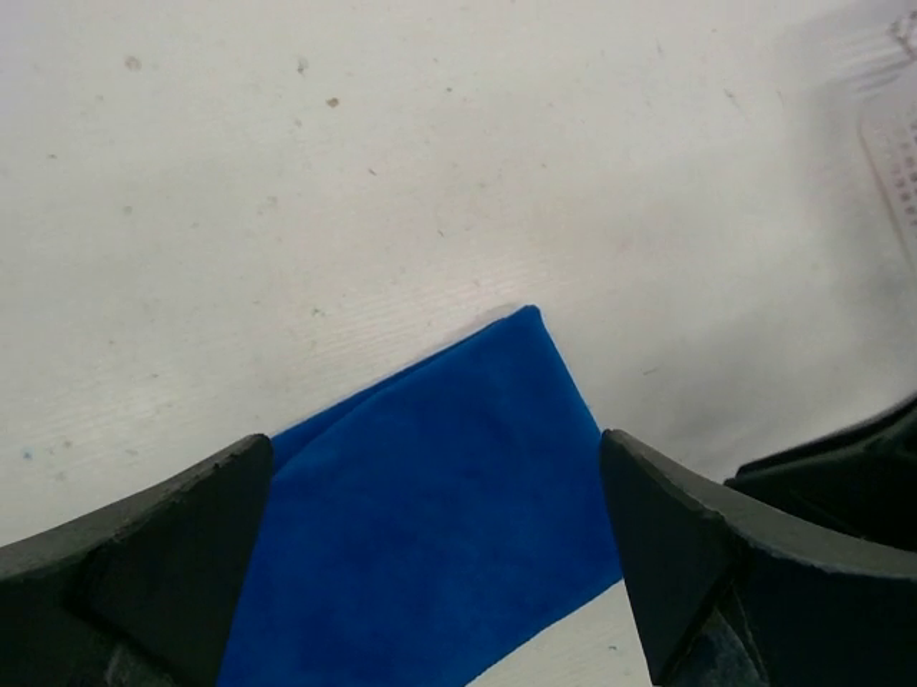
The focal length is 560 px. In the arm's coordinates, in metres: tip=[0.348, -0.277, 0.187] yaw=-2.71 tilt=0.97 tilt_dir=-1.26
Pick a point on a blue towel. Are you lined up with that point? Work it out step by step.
Blue towel: pixel (434, 525)
Going straight down, the gripper lands at: (395, 427)
Offset right in the picture ≈ 0.023 m
Offset up in the picture ≈ -0.053 m
Picture right, in the arm's axes = (cos(yaw), sin(yaw)) = (cos(-2.71), sin(-2.71)) = (-0.908, -0.418)
Picture up, in the arm's axes = (-sin(yaw), cos(yaw)) = (0.418, -0.908)
Move = offset right · picture right + offset up · picture up = 0.023 · (-0.908, -0.418) + (-0.053) · (0.418, -0.908) = (-0.043, 0.039) m
New position = tip + move = (0.348, -0.277) + (-0.043, 0.039) = (0.305, -0.238) m
Distance to move = √((-0.043)² + 0.039²) = 0.058 m
Lined up (within 0.02 m)? 0.058 ≥ 0.02, so no
